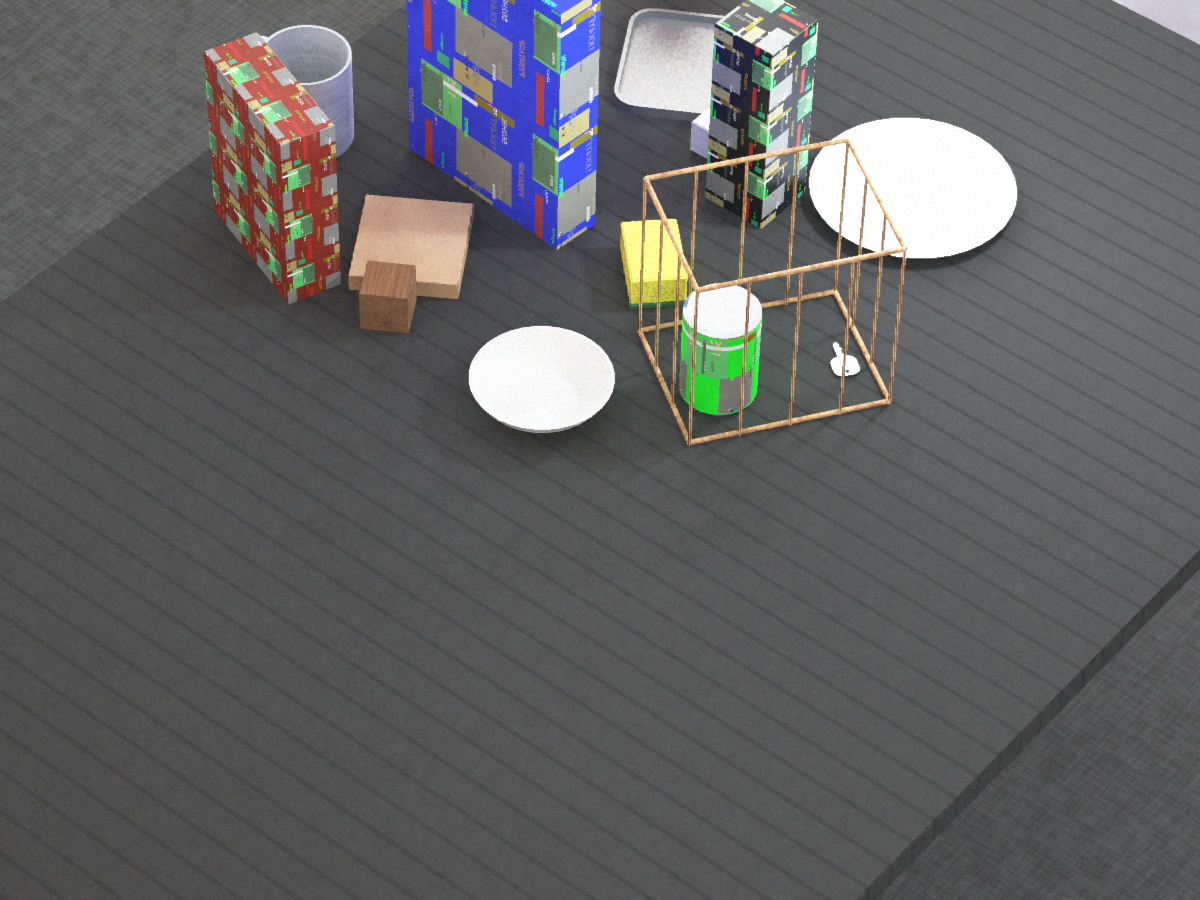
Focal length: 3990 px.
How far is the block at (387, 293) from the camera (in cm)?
387.1
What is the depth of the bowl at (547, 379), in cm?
377.0
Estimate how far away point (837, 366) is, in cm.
382.1
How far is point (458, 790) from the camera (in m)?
3.456
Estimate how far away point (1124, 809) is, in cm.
446.4
